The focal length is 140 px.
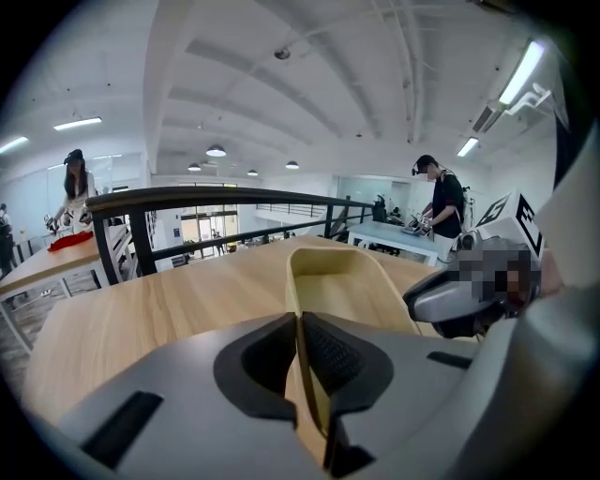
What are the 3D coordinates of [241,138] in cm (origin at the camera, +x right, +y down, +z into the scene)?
(-219.8, -394.5, 452.8)

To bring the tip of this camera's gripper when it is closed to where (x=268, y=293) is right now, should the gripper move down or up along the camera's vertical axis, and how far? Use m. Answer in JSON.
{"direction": "down", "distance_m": 0.078}

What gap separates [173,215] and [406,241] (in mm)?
8464

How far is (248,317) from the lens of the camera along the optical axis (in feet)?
0.847

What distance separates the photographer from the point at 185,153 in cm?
454.6

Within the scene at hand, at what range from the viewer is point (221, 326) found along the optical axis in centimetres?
22.6

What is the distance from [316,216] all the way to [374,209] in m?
4.160

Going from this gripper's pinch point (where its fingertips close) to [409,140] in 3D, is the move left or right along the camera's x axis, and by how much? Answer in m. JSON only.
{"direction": "right", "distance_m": 3.570}

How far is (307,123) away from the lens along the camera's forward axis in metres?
4.090

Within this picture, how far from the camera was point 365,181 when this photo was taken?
5782 millimetres

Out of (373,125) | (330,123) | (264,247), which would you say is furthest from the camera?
(330,123)

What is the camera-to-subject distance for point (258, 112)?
3.436 meters

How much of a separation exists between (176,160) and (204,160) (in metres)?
1.259

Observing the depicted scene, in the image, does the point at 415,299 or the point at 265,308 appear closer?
the point at 415,299

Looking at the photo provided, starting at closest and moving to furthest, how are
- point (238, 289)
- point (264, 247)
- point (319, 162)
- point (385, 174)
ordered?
1. point (238, 289)
2. point (264, 247)
3. point (385, 174)
4. point (319, 162)

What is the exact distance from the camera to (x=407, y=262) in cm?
57.2

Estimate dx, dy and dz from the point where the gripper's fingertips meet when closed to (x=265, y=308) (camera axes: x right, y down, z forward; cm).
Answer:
(-8.0, 9.4, 17.8)

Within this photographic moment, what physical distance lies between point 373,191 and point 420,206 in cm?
207.6

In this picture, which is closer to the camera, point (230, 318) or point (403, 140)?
point (230, 318)

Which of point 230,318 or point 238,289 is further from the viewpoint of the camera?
point 238,289

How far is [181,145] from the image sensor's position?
406.5 cm

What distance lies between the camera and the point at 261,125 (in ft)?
13.207

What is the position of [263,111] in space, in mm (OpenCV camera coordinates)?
(-1060, -3953, 3353)

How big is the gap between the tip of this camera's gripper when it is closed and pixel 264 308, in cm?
21.7

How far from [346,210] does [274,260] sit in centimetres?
539.0

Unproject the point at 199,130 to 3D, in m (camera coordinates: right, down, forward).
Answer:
(-3.348, -3.719, 3.466)

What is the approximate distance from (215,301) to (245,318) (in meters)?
0.092
